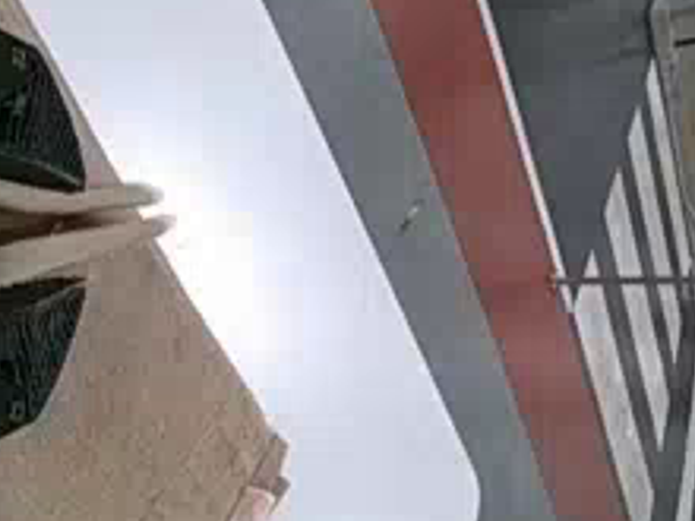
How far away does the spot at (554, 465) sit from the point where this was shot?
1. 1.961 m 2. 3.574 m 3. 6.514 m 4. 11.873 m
2
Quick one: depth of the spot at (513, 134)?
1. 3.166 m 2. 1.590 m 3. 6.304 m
1
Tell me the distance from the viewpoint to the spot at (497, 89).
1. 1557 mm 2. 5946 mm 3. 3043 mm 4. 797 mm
3
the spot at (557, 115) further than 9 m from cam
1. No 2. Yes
1
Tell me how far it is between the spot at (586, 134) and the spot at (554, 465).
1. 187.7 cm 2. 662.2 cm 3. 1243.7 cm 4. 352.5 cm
1
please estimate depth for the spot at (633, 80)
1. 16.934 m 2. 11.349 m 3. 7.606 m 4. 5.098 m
4
